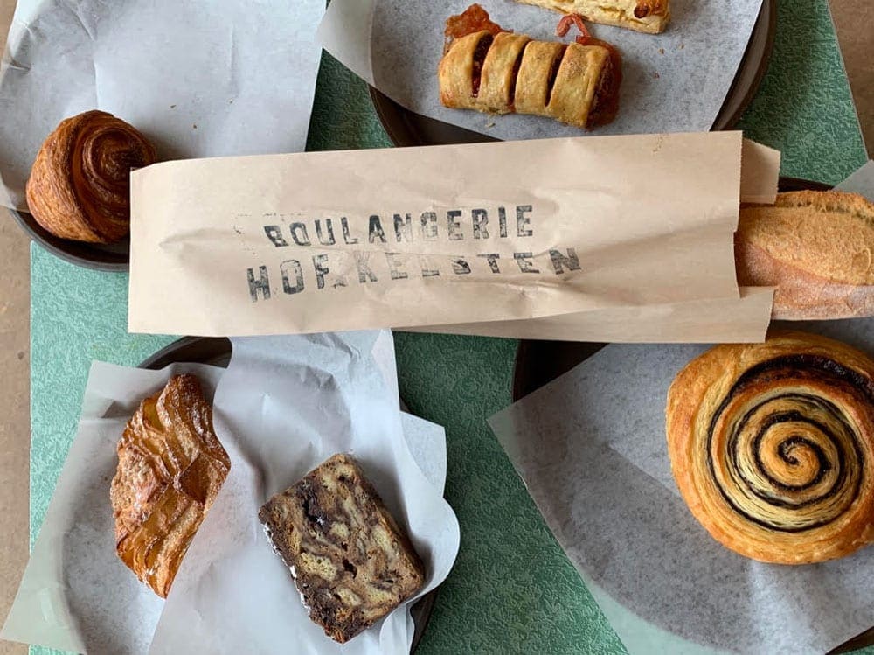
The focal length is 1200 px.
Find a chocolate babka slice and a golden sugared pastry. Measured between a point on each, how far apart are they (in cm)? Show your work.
Chocolate babka slice: at (342, 548), depth ~ 71.7 cm
Golden sugared pastry: at (165, 481), depth ~ 73.0 cm
Gap across the image ~ 11.5 cm
Depth gap = 73.0 - 71.7 = 1.3 cm
Straight-line distance = sqrt(gap across the image**2 + depth gap**2) = sqrt(11.5**2 + 1.3**2) = 11.6 cm
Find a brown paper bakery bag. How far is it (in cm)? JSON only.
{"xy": [447, 237], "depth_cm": 63.0}
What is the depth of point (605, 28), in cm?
73.9
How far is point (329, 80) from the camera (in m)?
0.77
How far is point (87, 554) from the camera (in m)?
0.75
